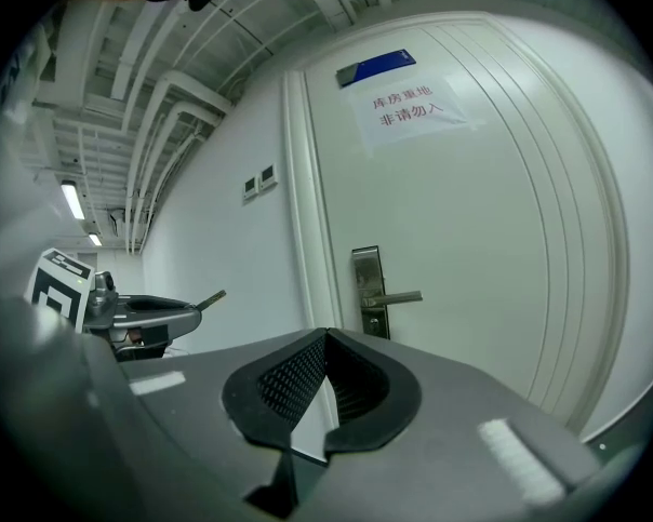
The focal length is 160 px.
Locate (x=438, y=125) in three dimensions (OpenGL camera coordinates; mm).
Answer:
(284, 341, -288)

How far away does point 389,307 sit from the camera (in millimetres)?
384

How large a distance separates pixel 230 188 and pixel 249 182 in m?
0.160

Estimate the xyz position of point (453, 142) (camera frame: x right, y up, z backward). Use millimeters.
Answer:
(309, 287, -279)

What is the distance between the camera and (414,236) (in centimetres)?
34.9

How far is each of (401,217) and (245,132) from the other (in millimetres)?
851

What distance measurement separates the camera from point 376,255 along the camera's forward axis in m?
0.386

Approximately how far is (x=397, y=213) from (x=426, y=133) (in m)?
0.230

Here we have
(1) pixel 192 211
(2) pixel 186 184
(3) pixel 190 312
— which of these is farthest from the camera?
(2) pixel 186 184

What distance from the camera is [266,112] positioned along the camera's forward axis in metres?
0.574

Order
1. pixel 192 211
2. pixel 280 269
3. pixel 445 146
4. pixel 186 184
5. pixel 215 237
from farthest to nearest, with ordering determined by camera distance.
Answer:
1. pixel 186 184
2. pixel 192 211
3. pixel 215 237
4. pixel 280 269
5. pixel 445 146

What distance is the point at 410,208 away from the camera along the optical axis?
348mm

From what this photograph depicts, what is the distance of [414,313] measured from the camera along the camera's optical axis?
1.171 feet

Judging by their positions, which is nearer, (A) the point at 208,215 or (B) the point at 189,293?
(A) the point at 208,215

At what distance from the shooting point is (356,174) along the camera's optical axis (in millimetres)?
403

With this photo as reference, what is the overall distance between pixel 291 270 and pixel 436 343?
18.00 inches

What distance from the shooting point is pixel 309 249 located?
0.467 metres

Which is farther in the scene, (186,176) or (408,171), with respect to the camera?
(186,176)

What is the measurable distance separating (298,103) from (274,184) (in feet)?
1.124

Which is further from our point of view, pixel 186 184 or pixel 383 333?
pixel 186 184

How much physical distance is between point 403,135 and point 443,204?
0.210 metres

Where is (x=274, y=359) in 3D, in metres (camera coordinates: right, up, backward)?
(-0.025, -0.048, -0.071)

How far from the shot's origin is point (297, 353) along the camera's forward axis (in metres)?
0.079
